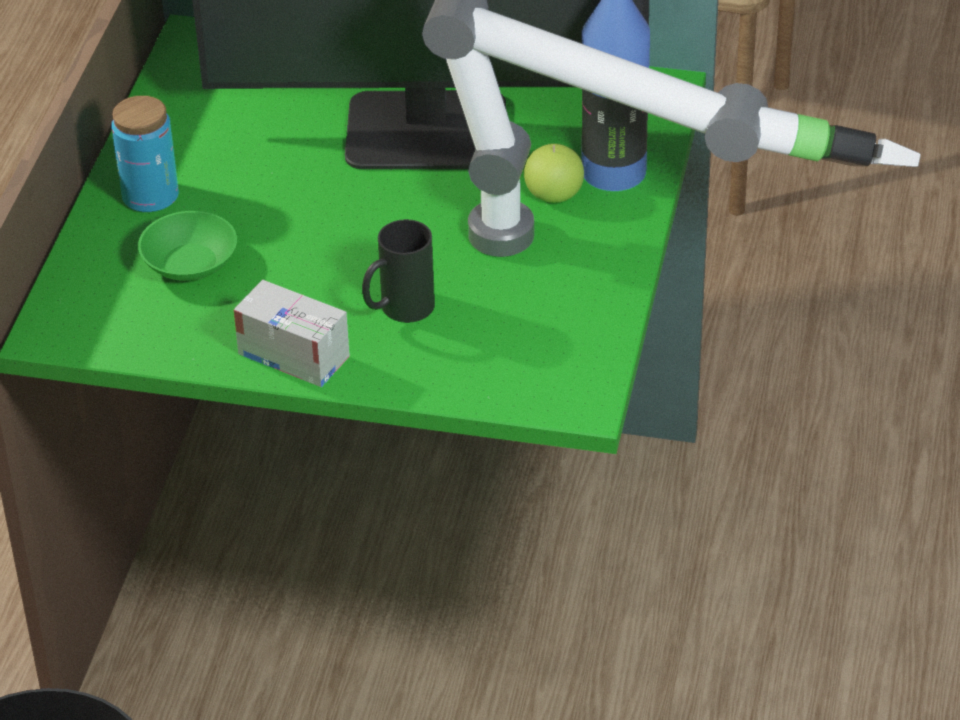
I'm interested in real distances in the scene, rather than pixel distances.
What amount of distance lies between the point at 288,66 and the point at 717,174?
53.42 inches

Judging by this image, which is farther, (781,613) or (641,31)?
(781,613)

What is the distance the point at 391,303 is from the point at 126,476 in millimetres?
801

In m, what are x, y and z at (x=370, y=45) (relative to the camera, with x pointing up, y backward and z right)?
(0.425, -3.607, -0.148)

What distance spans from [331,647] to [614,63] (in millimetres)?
1141

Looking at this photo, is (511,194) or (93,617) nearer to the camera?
(511,194)

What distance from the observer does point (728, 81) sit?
16.418ft

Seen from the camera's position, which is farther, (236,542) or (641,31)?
(236,542)

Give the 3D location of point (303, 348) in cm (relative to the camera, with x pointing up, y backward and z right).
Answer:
(1.4, -330.4, -21.8)

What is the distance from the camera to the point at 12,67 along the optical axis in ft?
16.670

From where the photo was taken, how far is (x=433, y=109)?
3.691m

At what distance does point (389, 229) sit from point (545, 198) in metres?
0.270

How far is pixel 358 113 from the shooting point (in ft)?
12.232

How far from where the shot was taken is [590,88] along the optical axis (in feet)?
10.768

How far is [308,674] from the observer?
12.976 feet

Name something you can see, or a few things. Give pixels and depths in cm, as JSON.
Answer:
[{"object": "monitor", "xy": [370, 60], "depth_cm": 362.4}, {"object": "jar", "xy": [144, 154], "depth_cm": 352.0}]

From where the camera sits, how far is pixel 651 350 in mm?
4181

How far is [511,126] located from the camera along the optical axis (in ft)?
11.306
